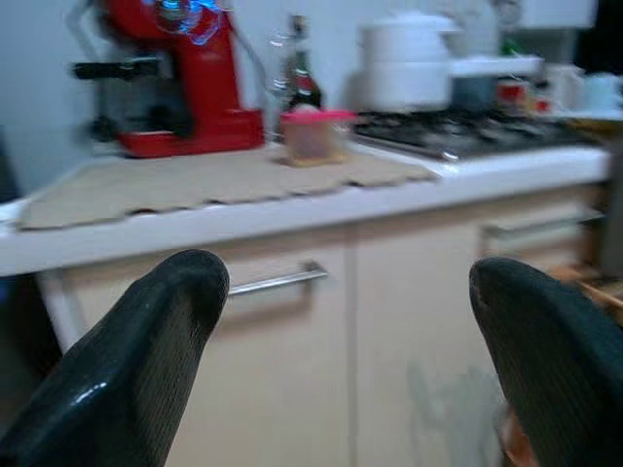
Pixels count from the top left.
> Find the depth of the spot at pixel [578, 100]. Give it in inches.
approximately 37.5 inches
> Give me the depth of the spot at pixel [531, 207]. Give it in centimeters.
approximately 54.3 centimeters
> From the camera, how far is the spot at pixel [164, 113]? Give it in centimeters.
approximately 82.1 centimeters
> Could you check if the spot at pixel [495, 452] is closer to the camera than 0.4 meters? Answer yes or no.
no
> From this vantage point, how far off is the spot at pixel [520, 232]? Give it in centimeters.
approximately 54.5 centimeters
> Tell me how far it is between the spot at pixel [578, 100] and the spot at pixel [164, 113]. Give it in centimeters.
approximately 96.6 centimeters
